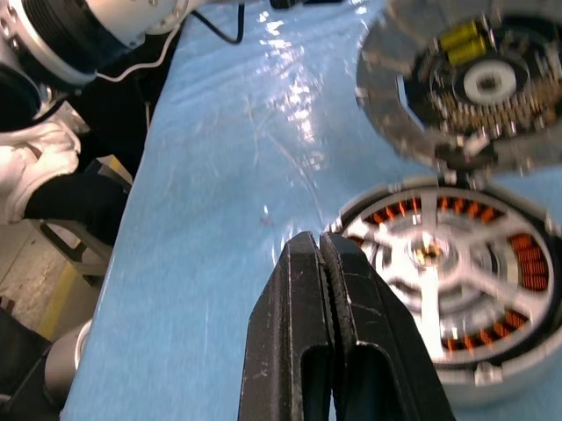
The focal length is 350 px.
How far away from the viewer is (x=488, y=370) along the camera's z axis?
0.352ft

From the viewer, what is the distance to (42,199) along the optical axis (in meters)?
0.911

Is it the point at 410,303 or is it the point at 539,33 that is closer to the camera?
the point at 539,33

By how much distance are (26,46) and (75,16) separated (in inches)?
1.58

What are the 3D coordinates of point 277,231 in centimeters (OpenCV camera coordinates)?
(0.0, 1.3, 22.3)

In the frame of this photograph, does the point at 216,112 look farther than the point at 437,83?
Yes

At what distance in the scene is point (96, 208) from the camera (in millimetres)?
900

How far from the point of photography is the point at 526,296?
11.8 centimetres

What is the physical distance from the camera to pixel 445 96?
12.9cm

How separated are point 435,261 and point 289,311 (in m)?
0.093

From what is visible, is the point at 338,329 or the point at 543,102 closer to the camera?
the point at 338,329

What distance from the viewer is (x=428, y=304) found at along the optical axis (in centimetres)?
12.7

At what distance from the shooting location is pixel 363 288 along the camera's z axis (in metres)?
0.069

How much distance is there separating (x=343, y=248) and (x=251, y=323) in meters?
0.027

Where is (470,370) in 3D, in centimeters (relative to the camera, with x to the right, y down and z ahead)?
(6.1, 5.0, 10.9)

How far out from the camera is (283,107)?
340mm

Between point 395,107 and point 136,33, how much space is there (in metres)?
0.181
